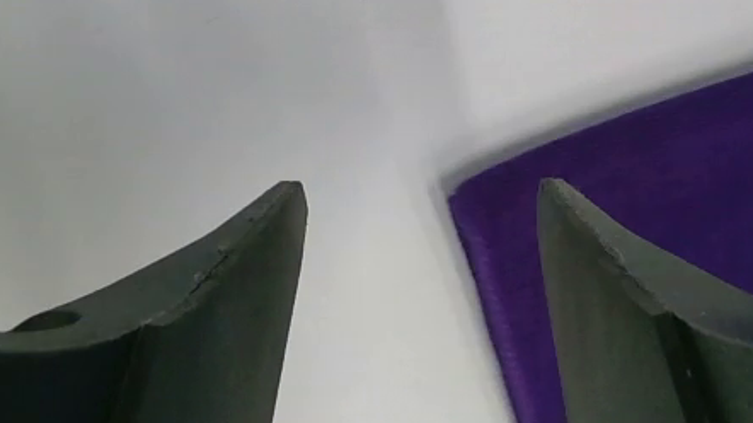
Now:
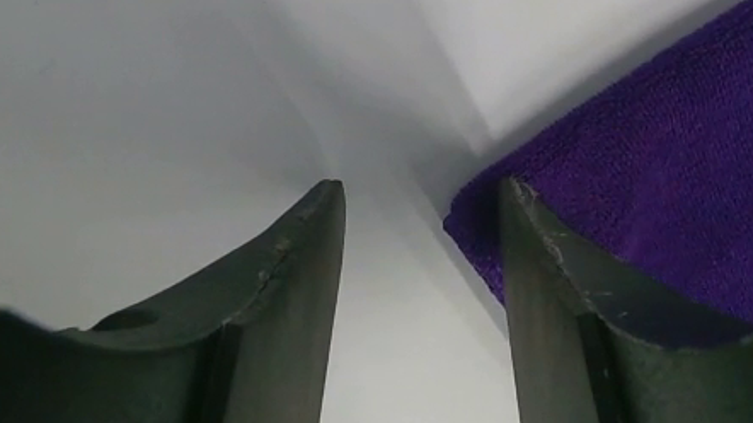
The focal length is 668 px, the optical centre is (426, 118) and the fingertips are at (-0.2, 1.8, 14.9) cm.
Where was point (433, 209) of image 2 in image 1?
[430, 201]
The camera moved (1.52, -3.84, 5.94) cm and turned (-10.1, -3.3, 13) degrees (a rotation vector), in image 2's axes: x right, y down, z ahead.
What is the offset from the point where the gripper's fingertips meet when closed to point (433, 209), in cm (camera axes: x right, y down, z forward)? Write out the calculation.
Match in image 1: (430, 201)
Lens distortion: small
Corrected for the turn = (430, 201) rotated by (10.1, 3.3, -13) degrees = (473, 76)
Disparity in y = 76 - 209 = -133 px
Pixels from centre = 76 - 118 = -42 px
Depth = (focal length * move down - pixels from centre * move ahead) / disparity = (668 * (-3.84) - (-42) * 5.94) / (-133) = (-2565.12 - (-249.48)) / (-133) = -2315.64 / (-133) = 17.4 cm
Right of the camera = (x - centre x) * depth / focal length = (433 - 426) * 17.4 / 668 = 0.2 cm
Down from the camera = (y - centre y) * depth / focal length = (209 - 118) * 17.4 / 668 = 2.4 cm
Offset = (right, down, depth) - fingertips = (0.2, 2.4, 17.4) - (-0.2, 1.8, 14.9) = (0.4, 0.6, 2.5) cm
If I closed now, would that point be between the fingertips? no
